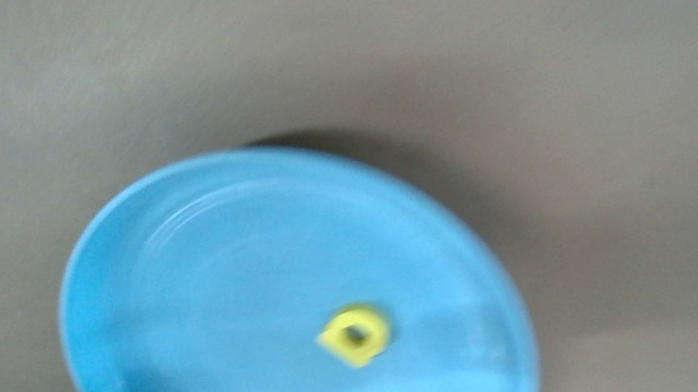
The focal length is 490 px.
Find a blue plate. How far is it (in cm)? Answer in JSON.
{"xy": [206, 280], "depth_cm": 20.8}
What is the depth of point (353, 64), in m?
0.169
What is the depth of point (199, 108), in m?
0.182
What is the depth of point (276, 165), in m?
0.173
